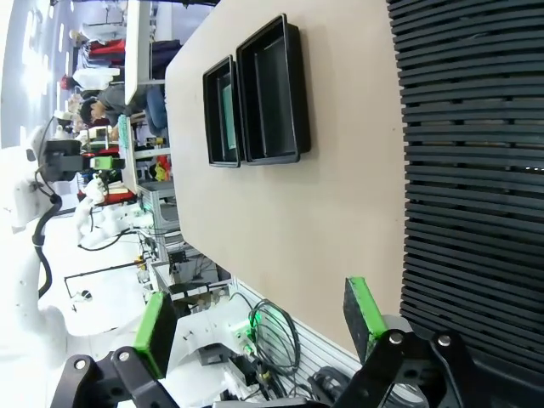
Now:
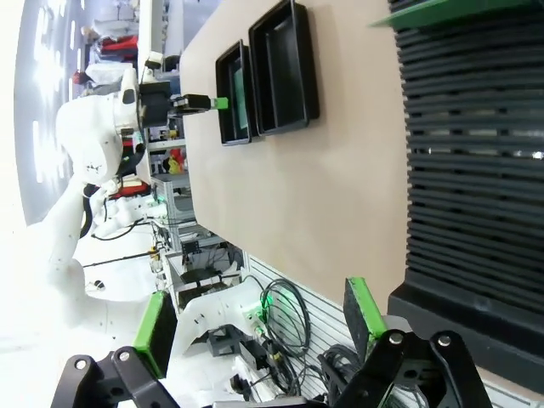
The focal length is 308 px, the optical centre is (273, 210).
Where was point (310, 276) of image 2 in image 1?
[300, 309]
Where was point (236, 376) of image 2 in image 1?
[226, 391]
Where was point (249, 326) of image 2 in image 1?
[238, 345]
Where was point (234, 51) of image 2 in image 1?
[222, 66]
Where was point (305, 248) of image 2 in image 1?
[295, 281]
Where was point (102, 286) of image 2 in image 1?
[89, 296]
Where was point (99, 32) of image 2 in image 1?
[88, 36]
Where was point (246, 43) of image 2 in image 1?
[235, 61]
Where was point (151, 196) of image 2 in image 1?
[137, 205]
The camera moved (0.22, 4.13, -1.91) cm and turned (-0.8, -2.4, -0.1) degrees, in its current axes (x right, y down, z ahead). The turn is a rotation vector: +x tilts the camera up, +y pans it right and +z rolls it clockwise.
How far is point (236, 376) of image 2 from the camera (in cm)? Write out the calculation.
Same point in image 1: (226, 391)
Lens distortion: too large to triangulate
Estimated depth ≈ 119.1 cm
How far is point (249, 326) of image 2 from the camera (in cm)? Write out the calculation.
Same point in image 1: (238, 345)
Lens distortion: too large to triangulate
Estimated depth ≈ 97.1 cm
